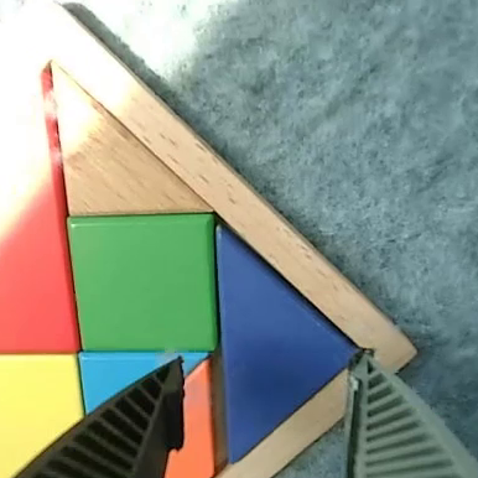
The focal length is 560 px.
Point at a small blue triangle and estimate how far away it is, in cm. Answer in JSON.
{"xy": [284, 349], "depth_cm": 14.4}
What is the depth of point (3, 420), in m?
0.15
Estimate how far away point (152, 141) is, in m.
0.13
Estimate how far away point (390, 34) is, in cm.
12.6
